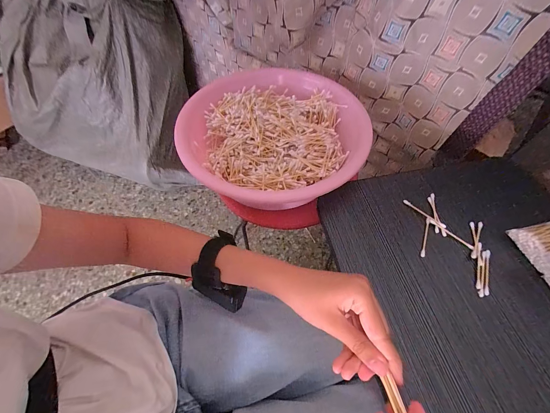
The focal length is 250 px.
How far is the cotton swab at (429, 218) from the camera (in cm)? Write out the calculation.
Edge pixels: (406, 199), (441, 233)
True span ≈ 7.7 cm
Span in the image = √((441 − 406)² + (233 − 199)²) = 49 px
Distance from the camera = focal length × true span / span in the image = 250 × 7.7 / 49 = 39.3 cm
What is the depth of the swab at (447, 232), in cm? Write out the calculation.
Edge pixels: (426, 217), (471, 250)
True span ≈ 8.5 cm
Span in the image = √((471 − 426)² + (250 − 217)²) = 56 px
Distance from the camera = focal length × true span / span in the image = 250 × 8.5 / 56 = 37.9 cm
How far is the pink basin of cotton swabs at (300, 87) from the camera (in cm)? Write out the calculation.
Edge pixels: (174, 139), (372, 139)
True span ≈ 38.1 cm
Span in the image = 372 − 174 = 198 px
Distance from the camera = focal length × true span / span in the image = 250 × 38.1 / 198 = 48.1 cm
